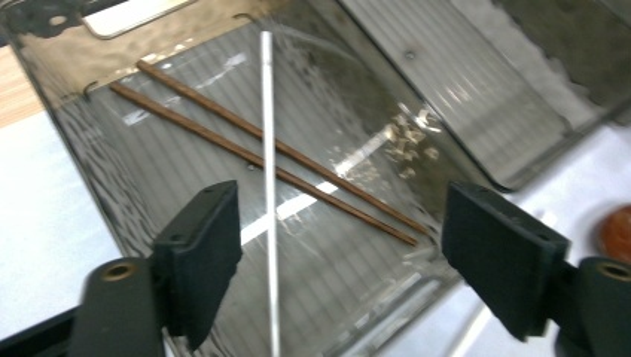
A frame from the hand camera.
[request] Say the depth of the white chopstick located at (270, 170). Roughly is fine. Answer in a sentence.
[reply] It's about 0.22 metres away.
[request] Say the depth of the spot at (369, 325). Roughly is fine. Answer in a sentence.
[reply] It's about 0.21 metres away.
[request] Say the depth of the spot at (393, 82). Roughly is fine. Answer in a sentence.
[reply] It's about 0.19 metres away.
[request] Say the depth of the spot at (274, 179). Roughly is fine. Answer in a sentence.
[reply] It's about 0.23 metres away.
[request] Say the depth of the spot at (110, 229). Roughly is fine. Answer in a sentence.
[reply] It's about 0.14 metres away.
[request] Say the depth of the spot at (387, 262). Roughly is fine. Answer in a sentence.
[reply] It's about 0.22 metres away.
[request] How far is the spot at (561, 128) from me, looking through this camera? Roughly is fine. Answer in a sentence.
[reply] I'd say 0.27 metres.
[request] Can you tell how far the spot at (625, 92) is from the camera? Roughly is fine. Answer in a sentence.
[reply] It's 0.23 metres away.
